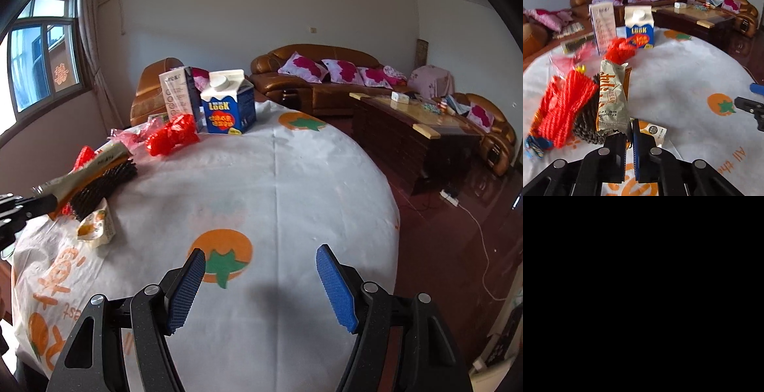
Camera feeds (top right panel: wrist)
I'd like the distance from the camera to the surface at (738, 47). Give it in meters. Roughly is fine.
Roughly 2.16 m.
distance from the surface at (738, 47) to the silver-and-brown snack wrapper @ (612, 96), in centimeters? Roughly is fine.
Roughly 289 cm.
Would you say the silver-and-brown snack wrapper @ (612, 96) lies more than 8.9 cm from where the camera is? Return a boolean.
True
